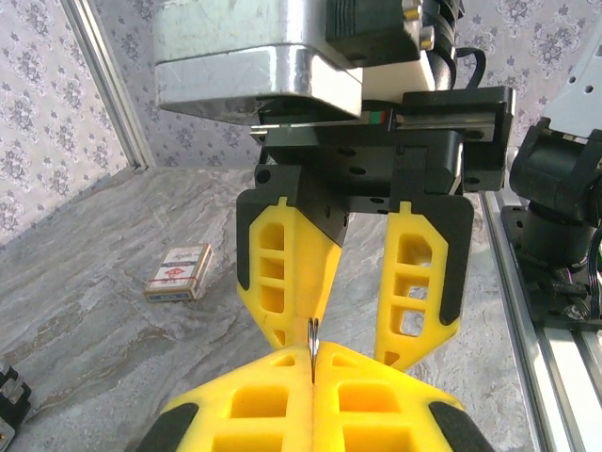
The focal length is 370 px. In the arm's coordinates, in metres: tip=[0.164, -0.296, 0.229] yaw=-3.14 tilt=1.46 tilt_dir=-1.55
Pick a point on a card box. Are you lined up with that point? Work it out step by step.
Card box: pixel (180, 271)
Going straight down, the gripper lands: below the image
Offset right in the image ≈ -0.184 m
Offset up in the image ≈ 0.287 m
Image right, in the arm's axes = (cos(yaw), sin(yaw)) = (cos(-3.14), sin(-3.14)) = (-1.000, -0.002)
Image up, in the arm's axes = (-sin(yaw), cos(yaw)) = (0.002, -1.000)
Move = offset right × image right + offset up × image up = -0.184 × (-1.000, -0.002) + 0.287 × (0.002, -1.000) = (0.185, -0.287) m
New position = tip + move = (0.164, -0.296) + (0.185, -0.287) = (0.349, -0.583) m
Distance to move = √(0.185² + (-0.287)²) = 0.341 m
Lined up (within 0.02 m)? 0.341 ≥ 0.02, so no
